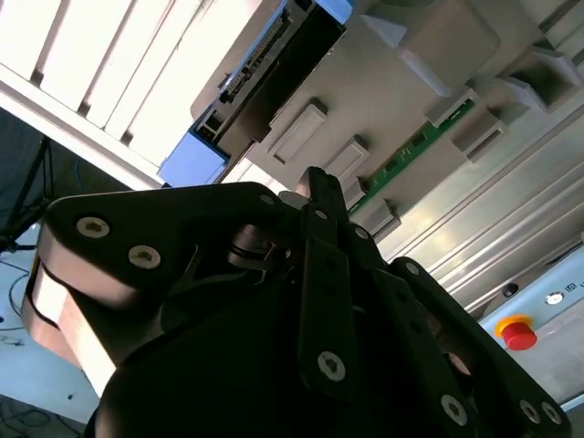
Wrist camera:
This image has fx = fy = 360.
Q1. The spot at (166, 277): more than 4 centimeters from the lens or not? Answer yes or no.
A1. Yes.

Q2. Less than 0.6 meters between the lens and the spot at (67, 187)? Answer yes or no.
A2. No.

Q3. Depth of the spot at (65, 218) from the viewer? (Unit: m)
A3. 0.074

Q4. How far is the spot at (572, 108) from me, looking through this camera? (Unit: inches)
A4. 11.5

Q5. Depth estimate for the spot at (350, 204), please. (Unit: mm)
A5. 310

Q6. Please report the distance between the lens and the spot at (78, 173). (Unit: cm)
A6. 124.3

